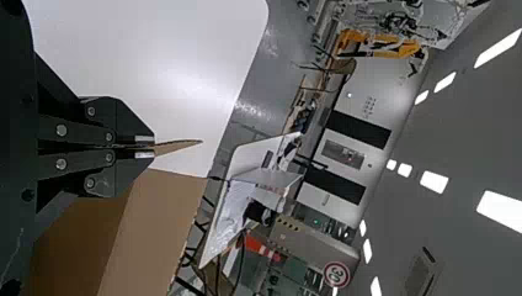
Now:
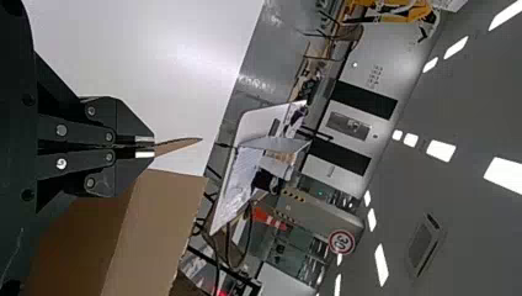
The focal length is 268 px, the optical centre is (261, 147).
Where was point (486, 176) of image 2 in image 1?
[479, 210]
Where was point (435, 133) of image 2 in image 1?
[428, 164]
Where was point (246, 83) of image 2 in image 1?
[243, 112]
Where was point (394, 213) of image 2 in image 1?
[390, 245]
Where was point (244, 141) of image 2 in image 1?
[236, 174]
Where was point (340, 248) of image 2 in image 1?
[335, 281]
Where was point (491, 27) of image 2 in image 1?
[477, 64]
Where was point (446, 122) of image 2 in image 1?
[438, 154]
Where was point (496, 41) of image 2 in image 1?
[484, 76]
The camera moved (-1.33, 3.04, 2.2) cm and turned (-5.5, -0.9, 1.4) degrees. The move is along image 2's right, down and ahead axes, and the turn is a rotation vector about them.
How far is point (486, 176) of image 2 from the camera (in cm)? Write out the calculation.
Same point in image 1: (479, 210)
Lens distortion: small
With the camera's turn undone = (479, 210) rotated by (5.5, 0.9, -1.4) degrees = (483, 179)
Shift in x = 483 - 486 = -3 px, too small to triangulate
Estimated depth ≈ 289.2 cm
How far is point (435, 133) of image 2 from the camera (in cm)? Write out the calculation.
Same point in image 1: (428, 164)
Lens distortion: small
With the camera's turn undone = (428, 164) rotated by (5.5, 0.9, -1.4) degrees = (434, 134)
Shift in x = 434 - 435 = -1 px, too small to triangulate
Estimated depth ≈ 525.9 cm
